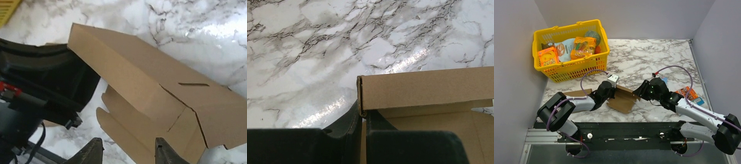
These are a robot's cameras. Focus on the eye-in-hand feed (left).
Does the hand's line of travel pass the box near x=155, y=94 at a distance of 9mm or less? no
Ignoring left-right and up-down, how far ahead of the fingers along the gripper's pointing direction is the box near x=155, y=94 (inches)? 1.1in
